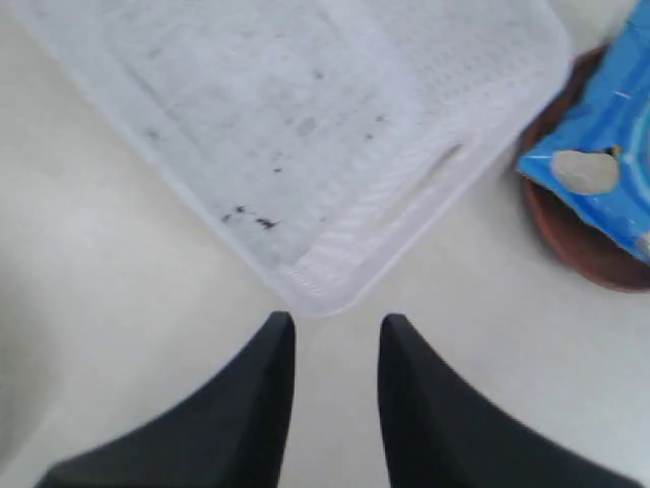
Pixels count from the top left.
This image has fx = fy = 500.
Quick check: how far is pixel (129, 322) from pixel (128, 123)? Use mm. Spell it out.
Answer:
Ninety-two millimetres
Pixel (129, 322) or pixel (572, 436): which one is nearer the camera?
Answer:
Pixel (129, 322)
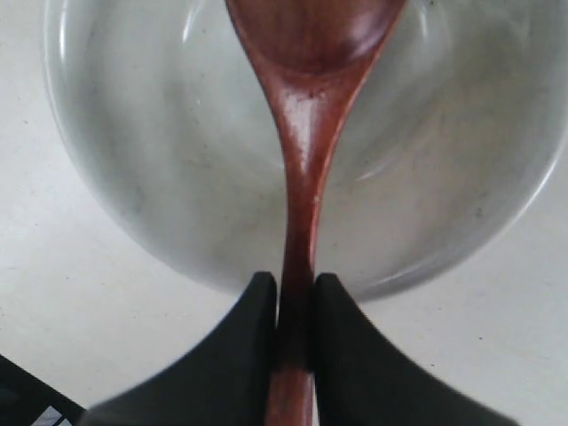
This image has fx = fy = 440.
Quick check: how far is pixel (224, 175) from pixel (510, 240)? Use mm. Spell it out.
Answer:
One hundred seventeen millimetres
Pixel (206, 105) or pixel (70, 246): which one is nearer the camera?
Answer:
Pixel (206, 105)
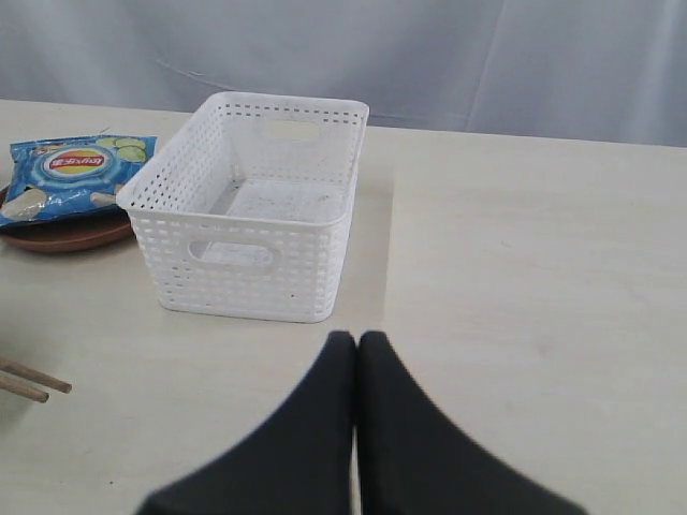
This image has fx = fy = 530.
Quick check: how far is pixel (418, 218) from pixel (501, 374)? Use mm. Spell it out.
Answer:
One hundred eighty-eight millimetres
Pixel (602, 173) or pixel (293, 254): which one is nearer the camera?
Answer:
Pixel (293, 254)
